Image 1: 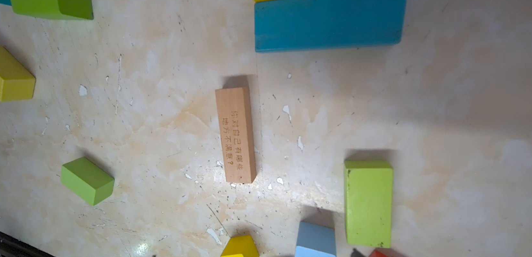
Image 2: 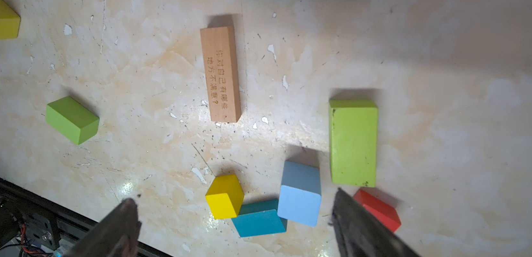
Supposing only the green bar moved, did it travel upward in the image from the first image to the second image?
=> yes
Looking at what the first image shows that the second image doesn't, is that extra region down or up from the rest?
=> up
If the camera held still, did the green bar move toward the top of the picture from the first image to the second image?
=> yes
